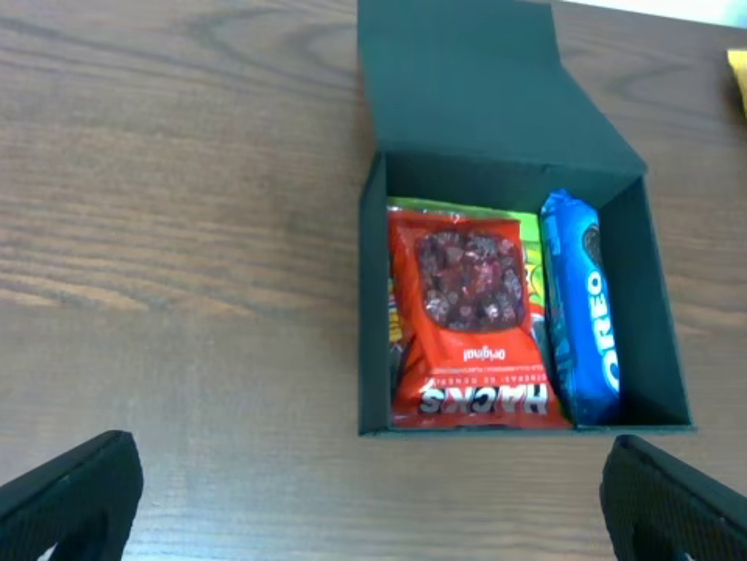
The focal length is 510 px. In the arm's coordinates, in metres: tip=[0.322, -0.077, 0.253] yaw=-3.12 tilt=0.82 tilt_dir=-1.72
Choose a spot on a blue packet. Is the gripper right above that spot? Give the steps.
Blue packet: pixel (587, 366)
Where the gripper would land: (294, 464)
Offset right in the picture ≈ 0.195 m
Offset up in the picture ≈ 0.065 m
Picture right, in the arm's axes = (cos(yaw), sin(yaw)) = (cos(-3.12), sin(-3.12)) = (-1.000, -0.022)
Picture up, in the arm's axes = (-sin(yaw), cos(yaw)) = (0.022, -1.000)
Move = offset right · picture right + offset up · picture up = 0.195 · (-1.000, -0.022) + 0.065 · (0.022, -1.000) = (-0.194, -0.069) m
Target = tip + move = (0.322, -0.077) + (-0.194, -0.069) = (0.128, -0.146) m
Length of the move = √((-0.194)² + (-0.069)²) = 0.206 m
Lined up (within 0.02 m)? 0.206 ≥ 0.02, so no
